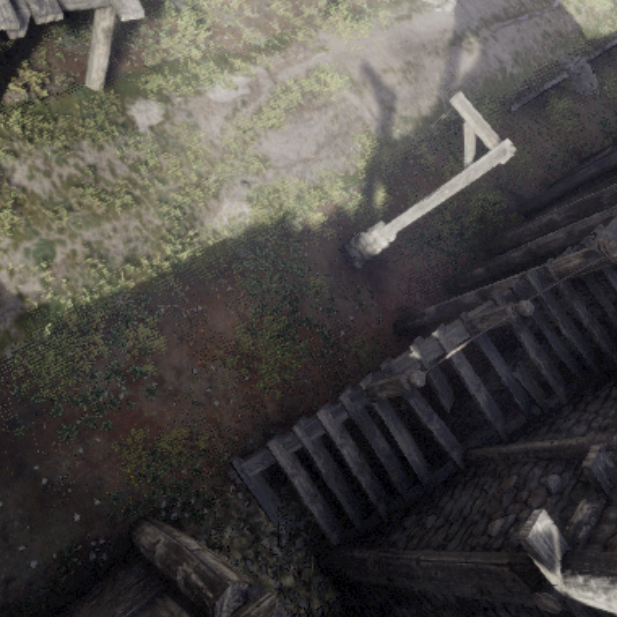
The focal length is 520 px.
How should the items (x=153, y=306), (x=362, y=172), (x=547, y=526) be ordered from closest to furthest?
(x=547, y=526) → (x=153, y=306) → (x=362, y=172)

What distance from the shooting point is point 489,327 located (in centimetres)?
946

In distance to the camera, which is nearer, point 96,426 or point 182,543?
point 182,543

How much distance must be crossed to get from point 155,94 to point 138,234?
3.92 meters

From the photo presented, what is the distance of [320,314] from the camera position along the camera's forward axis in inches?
500

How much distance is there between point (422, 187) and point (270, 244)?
5.94 metres

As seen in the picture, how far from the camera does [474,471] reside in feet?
32.1

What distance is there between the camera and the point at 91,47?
34.3ft

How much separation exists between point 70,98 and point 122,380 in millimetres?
6563

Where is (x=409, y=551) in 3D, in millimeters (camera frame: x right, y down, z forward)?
(1517, 3772, 8640)

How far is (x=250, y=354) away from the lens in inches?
446

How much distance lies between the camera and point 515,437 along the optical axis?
399 inches

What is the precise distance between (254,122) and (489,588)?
36.6ft

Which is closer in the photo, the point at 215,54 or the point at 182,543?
the point at 182,543

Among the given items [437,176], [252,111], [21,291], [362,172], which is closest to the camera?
[21,291]

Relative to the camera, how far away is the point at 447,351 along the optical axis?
33.3 feet

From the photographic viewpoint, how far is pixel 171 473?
9.59m

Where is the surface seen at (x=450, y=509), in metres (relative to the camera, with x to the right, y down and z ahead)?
(2.30, 3.32, 9.29)

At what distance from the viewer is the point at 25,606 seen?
771 cm

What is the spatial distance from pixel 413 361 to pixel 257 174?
6.05 m

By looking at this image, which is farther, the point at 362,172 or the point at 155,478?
the point at 362,172

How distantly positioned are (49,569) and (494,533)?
22.2 ft

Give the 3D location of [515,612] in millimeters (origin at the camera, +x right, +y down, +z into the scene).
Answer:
(2570, 3854, 7256)
